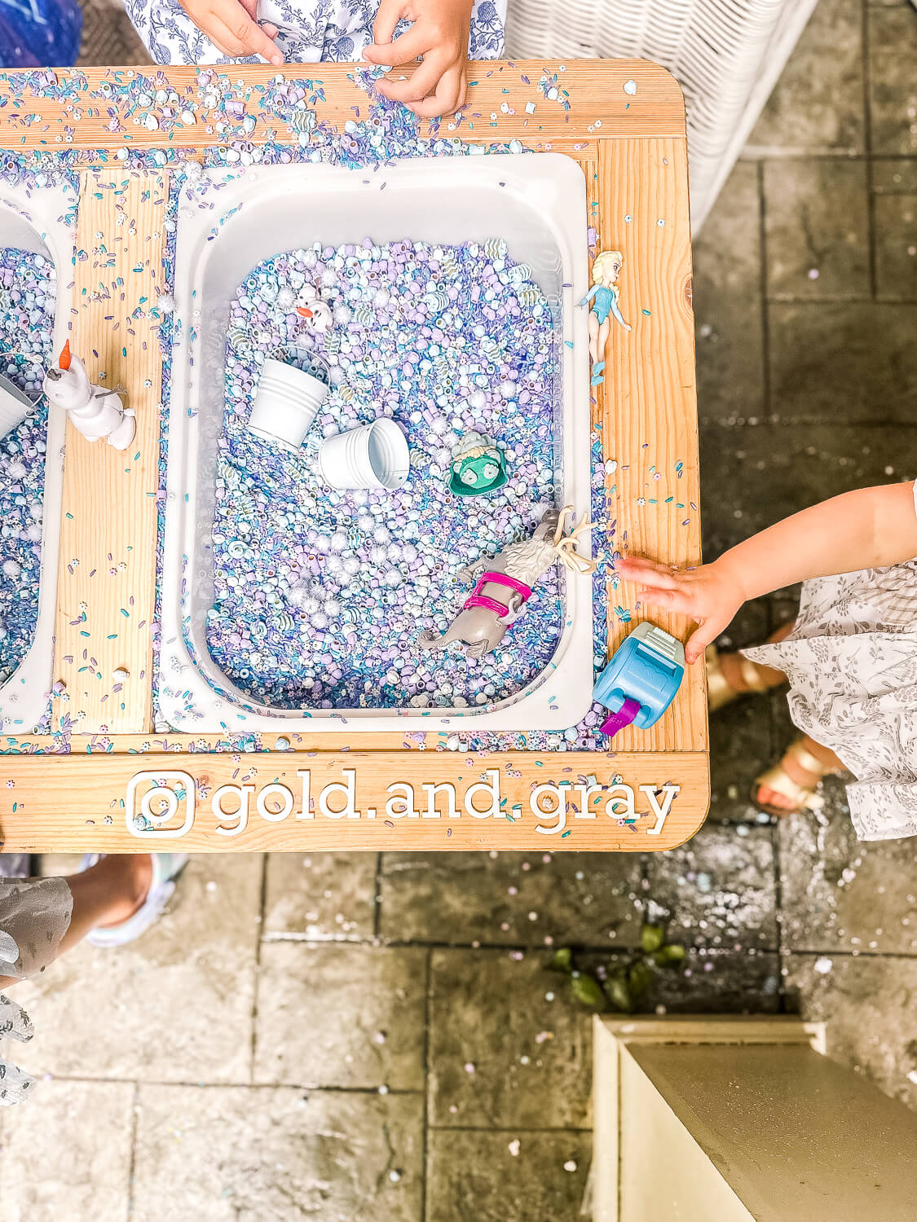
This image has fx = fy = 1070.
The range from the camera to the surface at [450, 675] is 820 millimetres.
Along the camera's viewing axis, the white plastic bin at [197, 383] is 796 millimetres out.
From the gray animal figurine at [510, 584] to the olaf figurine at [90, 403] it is 317 millimetres.
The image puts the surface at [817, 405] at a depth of 1129 millimetres.
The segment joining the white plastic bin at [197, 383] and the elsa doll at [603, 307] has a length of 304 millimetres.
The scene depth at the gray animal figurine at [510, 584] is 775 millimetres.
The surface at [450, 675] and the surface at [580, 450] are 197 millimetres apart.
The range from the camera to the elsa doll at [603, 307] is 758 millimetres.
